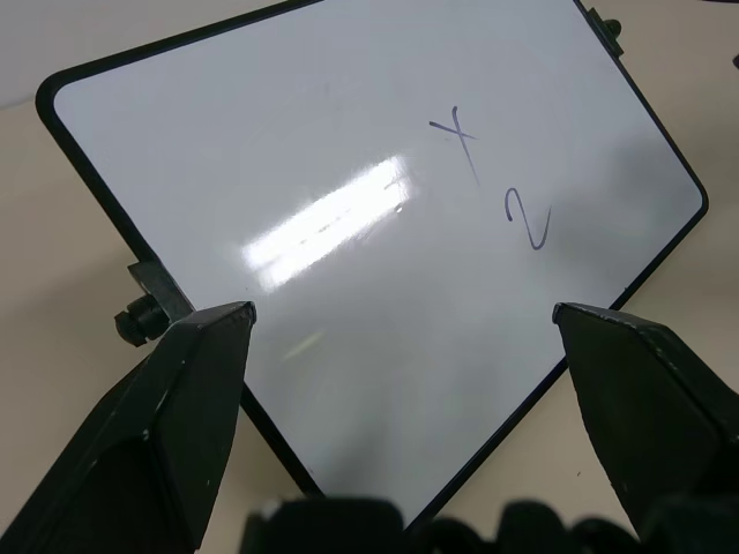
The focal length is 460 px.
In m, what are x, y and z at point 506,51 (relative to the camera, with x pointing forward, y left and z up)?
(0.243, -0.073, 0.123)

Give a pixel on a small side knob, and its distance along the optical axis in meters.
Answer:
(140, 316), 0.144 meters

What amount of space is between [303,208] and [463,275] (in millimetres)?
77

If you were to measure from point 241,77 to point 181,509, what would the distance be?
163 millimetres

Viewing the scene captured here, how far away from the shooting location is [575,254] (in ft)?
0.77

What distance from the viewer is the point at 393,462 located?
171 millimetres

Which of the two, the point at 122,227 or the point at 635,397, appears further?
the point at 122,227

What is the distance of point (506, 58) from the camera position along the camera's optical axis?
0.24m

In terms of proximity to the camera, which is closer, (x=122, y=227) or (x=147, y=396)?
(x=147, y=396)

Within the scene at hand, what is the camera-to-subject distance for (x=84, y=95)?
153 mm

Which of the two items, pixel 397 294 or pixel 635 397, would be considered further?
pixel 397 294

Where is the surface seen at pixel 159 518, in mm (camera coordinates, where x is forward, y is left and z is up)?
(64, 30, -35)

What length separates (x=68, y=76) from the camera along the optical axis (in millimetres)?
153

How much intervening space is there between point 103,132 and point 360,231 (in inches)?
3.86

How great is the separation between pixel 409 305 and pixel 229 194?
8.3 centimetres

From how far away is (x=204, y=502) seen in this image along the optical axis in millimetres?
73

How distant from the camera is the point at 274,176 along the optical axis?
17.6 cm

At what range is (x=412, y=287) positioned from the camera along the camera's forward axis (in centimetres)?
19.1
